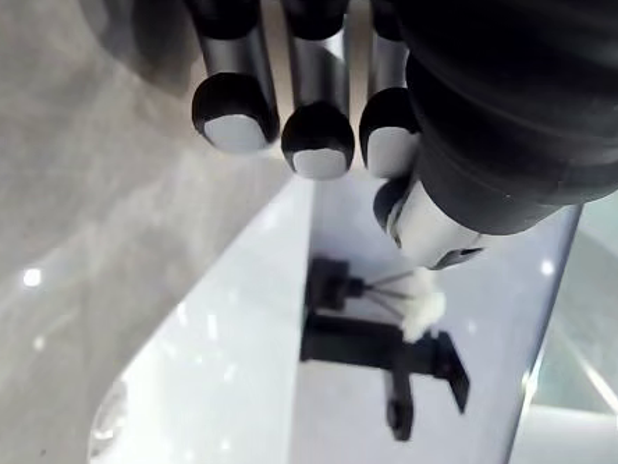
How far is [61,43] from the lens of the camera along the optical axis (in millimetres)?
84

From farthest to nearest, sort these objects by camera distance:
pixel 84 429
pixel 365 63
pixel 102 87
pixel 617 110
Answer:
pixel 84 429, pixel 365 63, pixel 102 87, pixel 617 110

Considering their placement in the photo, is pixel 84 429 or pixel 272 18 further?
pixel 84 429

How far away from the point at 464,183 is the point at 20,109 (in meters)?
0.083

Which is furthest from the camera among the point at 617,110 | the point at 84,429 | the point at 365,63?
the point at 84,429

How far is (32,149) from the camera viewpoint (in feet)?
0.289

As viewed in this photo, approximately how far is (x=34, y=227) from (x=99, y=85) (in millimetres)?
34

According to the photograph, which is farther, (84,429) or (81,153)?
(84,429)

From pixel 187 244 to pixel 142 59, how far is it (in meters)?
0.070

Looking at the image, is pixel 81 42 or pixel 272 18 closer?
pixel 81 42

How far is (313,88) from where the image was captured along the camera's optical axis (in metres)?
0.113

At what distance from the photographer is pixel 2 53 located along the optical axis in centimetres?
7.4

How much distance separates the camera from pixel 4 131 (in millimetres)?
81

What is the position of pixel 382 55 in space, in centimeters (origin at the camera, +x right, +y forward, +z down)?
(1.8, 10.2, -4.4)

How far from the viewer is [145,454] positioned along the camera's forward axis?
0.426 meters

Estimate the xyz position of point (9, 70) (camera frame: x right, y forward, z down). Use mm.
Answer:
(-52, 77, -28)

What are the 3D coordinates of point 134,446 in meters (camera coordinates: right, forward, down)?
(-0.162, 0.413, 0.199)

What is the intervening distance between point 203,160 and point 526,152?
0.380ft

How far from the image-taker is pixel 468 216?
0.263ft

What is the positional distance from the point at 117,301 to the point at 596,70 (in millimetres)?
134

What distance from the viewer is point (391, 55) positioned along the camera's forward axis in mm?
100

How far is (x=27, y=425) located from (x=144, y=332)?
43 millimetres

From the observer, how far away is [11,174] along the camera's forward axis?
86 mm
